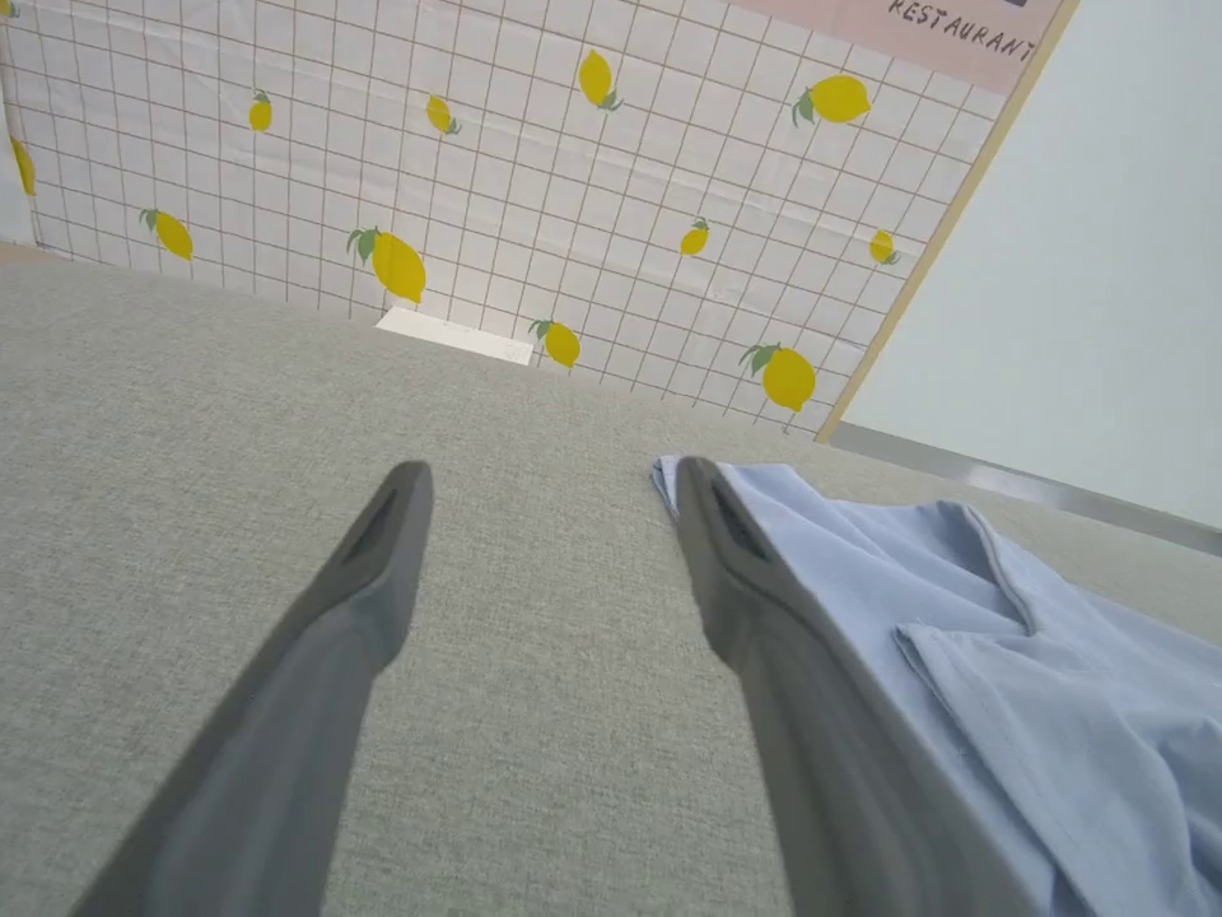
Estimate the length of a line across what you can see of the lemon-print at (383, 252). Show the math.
True size ~ 12.0 cm
Endpoints: (360, 229), (422, 291)
Size in the image = sqrt((422 - 360)**2 + (291 - 229)**2) = 88 px
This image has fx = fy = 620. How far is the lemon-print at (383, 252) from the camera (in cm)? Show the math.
Distance from the camera = focal length * true size / size in the image = 620 * 12.0 / 88 = 84.5 cm
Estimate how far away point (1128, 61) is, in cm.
79.7
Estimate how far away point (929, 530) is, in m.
0.339
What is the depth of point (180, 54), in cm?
77.2
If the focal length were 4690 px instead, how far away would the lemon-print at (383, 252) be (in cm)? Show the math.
Distance from the camera = focal length * true size / size in the image = 4690 * 12.0 / 88 = 639.5 cm
